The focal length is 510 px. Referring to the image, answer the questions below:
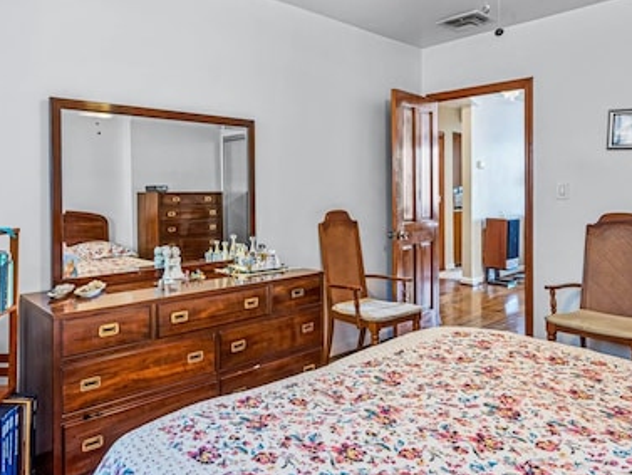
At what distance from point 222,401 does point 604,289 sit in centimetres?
314

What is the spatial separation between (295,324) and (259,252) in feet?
1.62

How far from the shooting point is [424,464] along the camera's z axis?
3.79 ft

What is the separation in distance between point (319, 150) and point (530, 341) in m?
2.11

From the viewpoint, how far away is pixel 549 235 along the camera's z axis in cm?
406

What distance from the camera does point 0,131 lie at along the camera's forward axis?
218cm

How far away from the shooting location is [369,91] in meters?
4.15

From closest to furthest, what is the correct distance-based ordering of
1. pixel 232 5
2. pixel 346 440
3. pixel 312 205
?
pixel 346 440 < pixel 232 5 < pixel 312 205

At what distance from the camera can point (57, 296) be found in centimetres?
222

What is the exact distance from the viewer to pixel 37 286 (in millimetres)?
2362

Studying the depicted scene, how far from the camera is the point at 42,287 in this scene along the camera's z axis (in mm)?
2379

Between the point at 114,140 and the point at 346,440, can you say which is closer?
the point at 346,440

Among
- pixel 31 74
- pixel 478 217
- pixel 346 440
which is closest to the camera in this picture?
pixel 346 440

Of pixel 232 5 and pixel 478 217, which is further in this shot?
pixel 478 217

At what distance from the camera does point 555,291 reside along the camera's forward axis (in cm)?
403

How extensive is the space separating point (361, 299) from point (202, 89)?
6.15 feet

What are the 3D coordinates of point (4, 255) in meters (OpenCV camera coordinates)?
(-1.23, 0.07, 1.90)

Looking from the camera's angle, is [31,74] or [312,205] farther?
[312,205]

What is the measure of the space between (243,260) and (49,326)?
125 cm

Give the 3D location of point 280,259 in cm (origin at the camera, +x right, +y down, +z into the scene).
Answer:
(-26, 14, 351)

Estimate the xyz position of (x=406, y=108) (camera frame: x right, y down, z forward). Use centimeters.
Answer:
(70, -104, 412)

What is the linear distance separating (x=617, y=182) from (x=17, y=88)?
3.79m

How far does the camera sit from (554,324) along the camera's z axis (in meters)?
3.52
